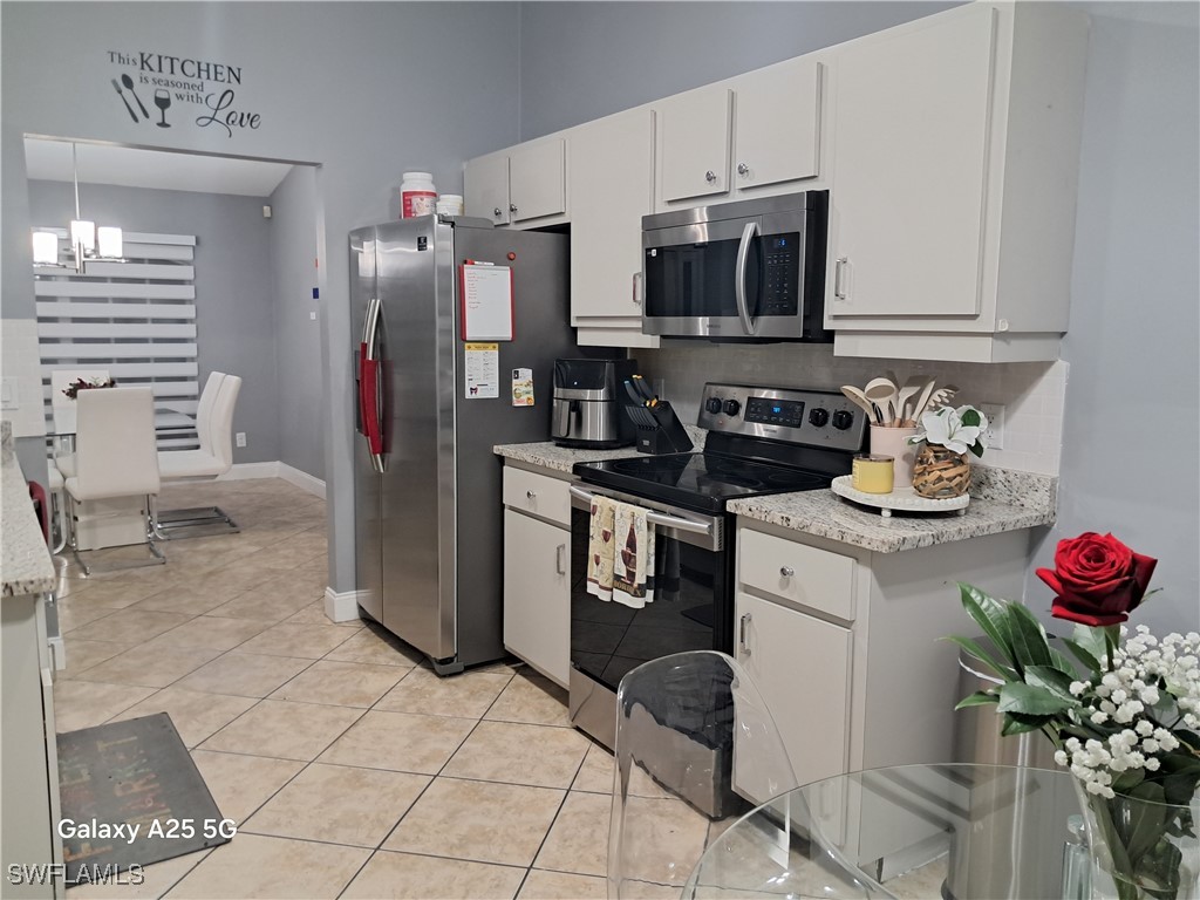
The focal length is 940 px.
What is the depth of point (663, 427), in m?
3.414
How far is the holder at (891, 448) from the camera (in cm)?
262.9
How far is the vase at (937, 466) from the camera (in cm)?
237.8
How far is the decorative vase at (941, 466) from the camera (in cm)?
237.8
